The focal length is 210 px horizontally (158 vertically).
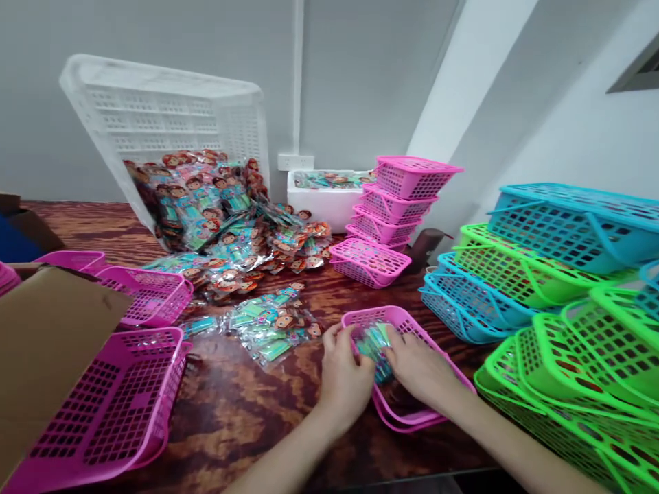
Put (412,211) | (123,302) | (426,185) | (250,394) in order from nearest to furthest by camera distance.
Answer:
(123,302)
(250,394)
(426,185)
(412,211)

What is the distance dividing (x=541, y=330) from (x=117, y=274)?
807 millimetres

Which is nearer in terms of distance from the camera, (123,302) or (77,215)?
(123,302)

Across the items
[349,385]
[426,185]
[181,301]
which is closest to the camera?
[349,385]

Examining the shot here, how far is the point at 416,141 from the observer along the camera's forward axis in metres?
1.009

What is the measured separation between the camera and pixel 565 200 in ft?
1.063

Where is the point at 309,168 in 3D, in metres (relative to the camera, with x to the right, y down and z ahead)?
(-0.102, -0.509, 1.037)

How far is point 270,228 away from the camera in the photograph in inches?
25.52

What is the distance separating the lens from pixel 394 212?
0.616m

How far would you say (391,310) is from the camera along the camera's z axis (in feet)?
1.519

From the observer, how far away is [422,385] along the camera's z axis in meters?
0.299

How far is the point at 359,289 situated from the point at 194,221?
56.3cm

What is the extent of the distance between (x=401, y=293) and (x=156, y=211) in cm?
76.1

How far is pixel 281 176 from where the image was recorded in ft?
3.692

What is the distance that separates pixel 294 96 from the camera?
0.850 metres

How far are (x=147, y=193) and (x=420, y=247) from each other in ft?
2.573

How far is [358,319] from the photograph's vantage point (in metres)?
0.446

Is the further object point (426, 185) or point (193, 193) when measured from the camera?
point (193, 193)

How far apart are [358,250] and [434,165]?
34.1cm

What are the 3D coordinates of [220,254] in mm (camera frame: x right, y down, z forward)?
(-327, 30, 612)

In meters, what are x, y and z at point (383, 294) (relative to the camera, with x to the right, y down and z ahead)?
(0.150, 0.179, 0.626)

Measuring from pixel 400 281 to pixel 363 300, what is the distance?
16.6 cm
